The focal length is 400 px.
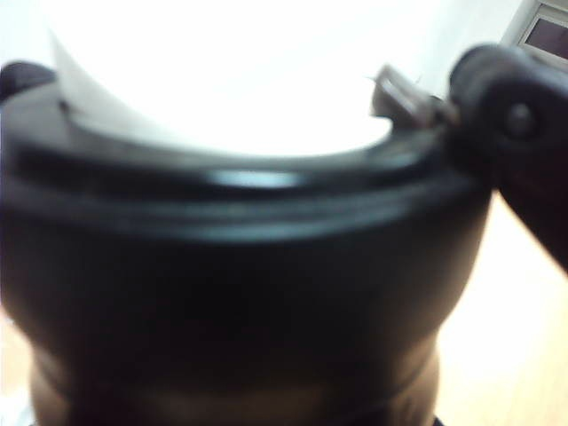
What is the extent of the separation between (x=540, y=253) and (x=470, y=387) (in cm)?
56.8

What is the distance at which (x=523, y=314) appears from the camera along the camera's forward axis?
71.3cm

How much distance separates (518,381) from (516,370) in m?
0.022

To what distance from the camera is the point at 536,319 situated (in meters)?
0.713

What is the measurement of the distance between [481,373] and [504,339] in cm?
11.2

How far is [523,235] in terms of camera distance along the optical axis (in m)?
1.010

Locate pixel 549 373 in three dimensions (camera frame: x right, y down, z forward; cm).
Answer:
(38.8, 24.1, 60.1)

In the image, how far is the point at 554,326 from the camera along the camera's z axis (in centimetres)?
71.2

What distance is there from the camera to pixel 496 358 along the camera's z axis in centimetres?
59.1

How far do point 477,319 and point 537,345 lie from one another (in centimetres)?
10.1

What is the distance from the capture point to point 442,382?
20.50 inches

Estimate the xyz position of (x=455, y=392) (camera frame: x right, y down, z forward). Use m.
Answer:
(0.210, 0.228, 0.511)

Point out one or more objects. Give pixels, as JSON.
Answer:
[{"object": "thermos cup", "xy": [240, 267]}]

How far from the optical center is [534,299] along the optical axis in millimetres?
767

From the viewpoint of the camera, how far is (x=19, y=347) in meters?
0.382
